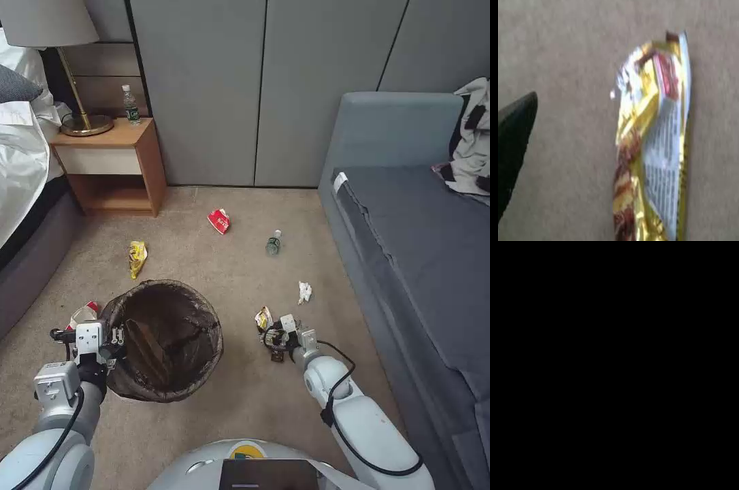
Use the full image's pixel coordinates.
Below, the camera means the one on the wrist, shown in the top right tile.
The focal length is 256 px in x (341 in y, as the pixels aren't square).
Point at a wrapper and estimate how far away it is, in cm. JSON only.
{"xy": [652, 145], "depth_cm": 20.1}
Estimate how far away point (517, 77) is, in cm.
24.6
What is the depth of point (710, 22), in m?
0.249
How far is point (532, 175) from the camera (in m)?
0.213
